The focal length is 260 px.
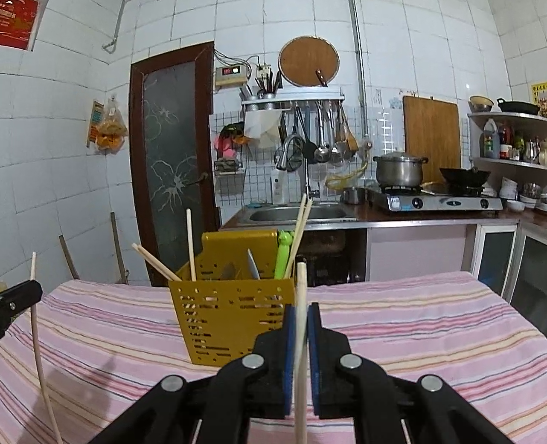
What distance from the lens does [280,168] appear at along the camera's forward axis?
1.422 meters

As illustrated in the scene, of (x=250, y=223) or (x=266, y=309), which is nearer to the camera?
(x=266, y=309)

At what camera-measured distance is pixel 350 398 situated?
6.1cm

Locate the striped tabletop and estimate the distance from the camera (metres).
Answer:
(427, 346), 0.284 metres

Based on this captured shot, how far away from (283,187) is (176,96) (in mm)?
962

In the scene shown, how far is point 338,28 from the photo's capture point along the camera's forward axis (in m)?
1.340

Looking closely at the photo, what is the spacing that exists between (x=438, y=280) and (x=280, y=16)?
1761 millimetres

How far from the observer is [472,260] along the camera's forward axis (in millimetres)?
1027

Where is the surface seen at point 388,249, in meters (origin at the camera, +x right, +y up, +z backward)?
(0.503, -0.118, -1.068)

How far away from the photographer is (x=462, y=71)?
4.252 ft

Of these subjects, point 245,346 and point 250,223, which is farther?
point 250,223

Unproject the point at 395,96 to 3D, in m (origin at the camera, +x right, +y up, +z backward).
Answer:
(0.747, 0.821, -1.406)

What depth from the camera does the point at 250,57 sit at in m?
1.430

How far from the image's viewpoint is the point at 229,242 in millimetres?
352

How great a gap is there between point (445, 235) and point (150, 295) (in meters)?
1.219

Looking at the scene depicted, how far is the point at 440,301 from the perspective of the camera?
1.231ft

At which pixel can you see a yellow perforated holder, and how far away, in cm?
[222, 320], 29.3 cm

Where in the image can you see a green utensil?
(283,252)

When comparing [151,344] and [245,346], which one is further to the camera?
[151,344]

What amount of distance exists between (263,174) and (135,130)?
996 millimetres
